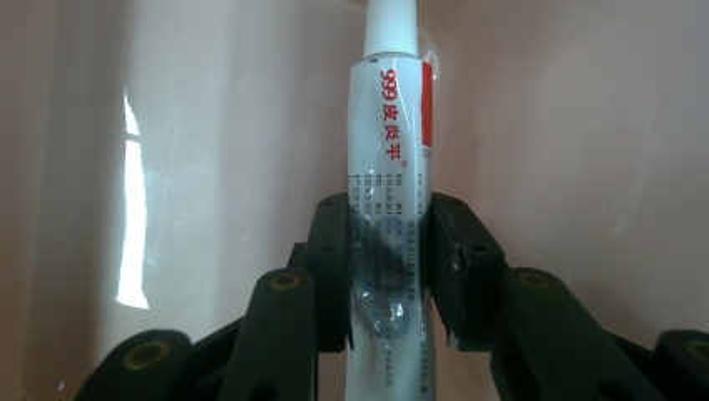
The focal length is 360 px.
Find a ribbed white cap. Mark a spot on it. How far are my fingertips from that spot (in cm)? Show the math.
Where the fingertips would meet: at (385, 224), depth ≈ 11.4 cm
Ribbed white cap: at (392, 34), depth ≈ 9.5 cm
Forward = object depth − fingertip depth = 9.5 − 11.4 = -1.9 cm
Right of the fingertips ≈ 0.0 cm
Down from the fingertips ≈ -5.1 cm
Straight-line distance = √(forward² + right² + down²) = √((-1.9)² + 0.0² + (-5.1)²) = 5.4 cm
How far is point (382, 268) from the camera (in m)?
0.095
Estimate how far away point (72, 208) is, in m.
0.132
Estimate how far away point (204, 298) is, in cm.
15.2
